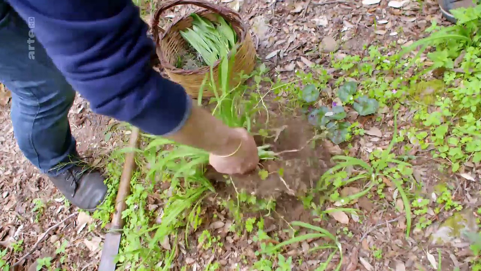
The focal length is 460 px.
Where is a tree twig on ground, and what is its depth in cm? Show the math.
Pixel: (43, 238)
Endpoints: (12, 267), (78, 212)
Apparent span = √((78 - 12)² + (267 - 212)²) = 86 px
True span ≈ 26.8 cm
Distance from the camera = focal length × true span / apparent span = 460 × 26.8 / 86 = 143.3 cm
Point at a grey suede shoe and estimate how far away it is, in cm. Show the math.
Pixel: (82, 185)
Endpoints: (60, 172), (104, 198)
Apparent span = √((104 - 60)² + (198 - 172)²) = 51 px
True span ≈ 15.8 cm
Distance from the camera = focal length × true span / apparent span = 460 × 15.8 / 51 = 142.5 cm
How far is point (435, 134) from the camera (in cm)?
122.0
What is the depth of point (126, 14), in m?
0.73
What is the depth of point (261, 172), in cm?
121.2
